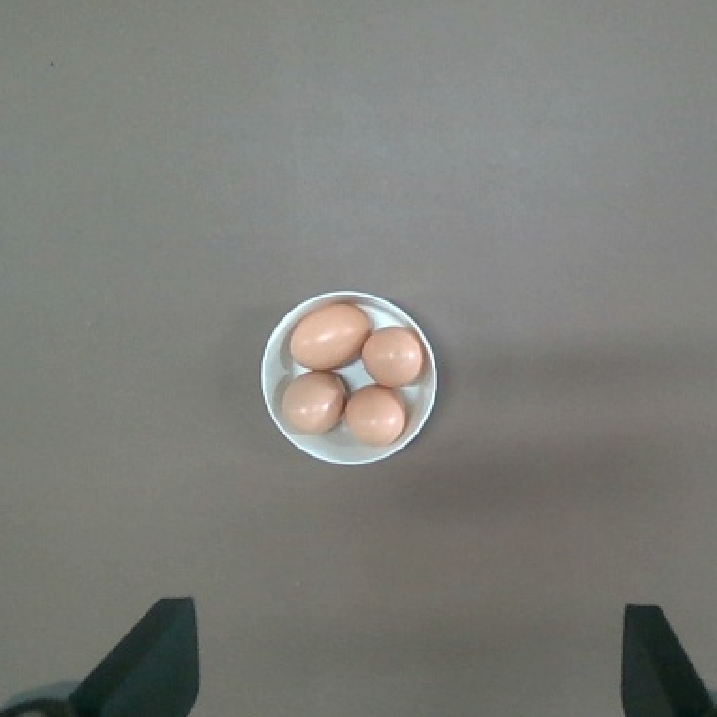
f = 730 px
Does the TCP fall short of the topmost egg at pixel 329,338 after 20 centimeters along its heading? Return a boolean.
True
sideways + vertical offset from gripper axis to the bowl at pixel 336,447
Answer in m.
0.075 left, then 0.044 down
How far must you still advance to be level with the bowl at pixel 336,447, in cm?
34.0
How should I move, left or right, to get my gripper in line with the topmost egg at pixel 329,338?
left
